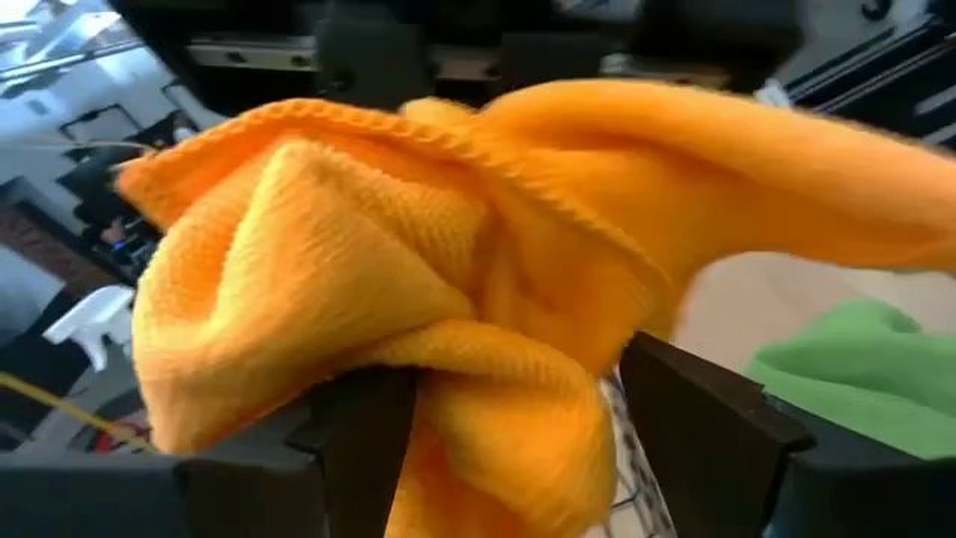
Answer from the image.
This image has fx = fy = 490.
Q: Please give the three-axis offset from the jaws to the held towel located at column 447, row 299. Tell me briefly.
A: Travel 0.016 m left, 0.021 m up and 0.015 m back.
